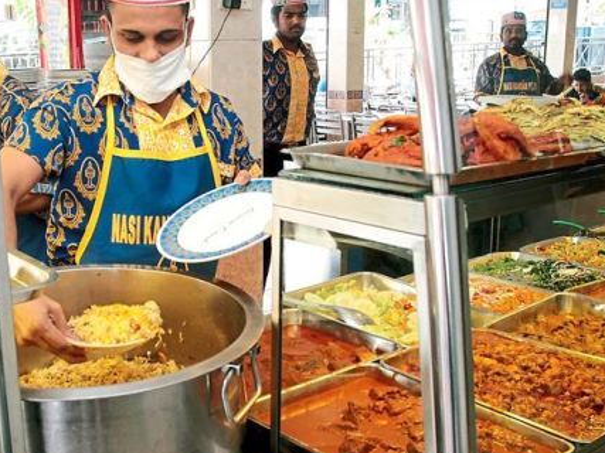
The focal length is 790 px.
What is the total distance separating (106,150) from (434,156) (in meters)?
1.34

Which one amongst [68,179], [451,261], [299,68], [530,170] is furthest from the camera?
[299,68]

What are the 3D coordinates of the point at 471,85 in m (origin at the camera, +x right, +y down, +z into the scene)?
(0.33, -0.28, 1.60)

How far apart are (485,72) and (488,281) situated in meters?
0.91

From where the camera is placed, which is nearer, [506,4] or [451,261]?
[451,261]

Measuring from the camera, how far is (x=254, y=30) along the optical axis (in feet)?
18.0

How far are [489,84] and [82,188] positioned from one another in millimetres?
1231

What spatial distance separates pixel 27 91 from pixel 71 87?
1.28m

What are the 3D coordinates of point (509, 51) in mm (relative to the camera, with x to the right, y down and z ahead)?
(532, -451, 2073)

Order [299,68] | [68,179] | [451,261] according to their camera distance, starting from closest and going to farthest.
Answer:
[451,261] < [68,179] < [299,68]

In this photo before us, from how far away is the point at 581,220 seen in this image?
290 cm

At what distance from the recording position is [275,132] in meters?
5.99

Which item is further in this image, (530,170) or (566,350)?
(566,350)

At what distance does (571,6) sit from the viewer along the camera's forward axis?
254cm

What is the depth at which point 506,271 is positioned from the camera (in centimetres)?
261

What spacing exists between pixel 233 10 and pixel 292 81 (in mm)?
812

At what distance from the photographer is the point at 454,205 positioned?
4.10 feet

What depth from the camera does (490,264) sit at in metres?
2.54

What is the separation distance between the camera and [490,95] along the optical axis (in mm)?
1729

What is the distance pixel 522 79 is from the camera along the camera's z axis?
210 cm

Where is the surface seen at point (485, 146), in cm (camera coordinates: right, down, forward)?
(32, -14, 142)

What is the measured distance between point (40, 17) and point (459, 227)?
227 inches

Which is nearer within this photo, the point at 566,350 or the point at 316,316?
the point at 316,316
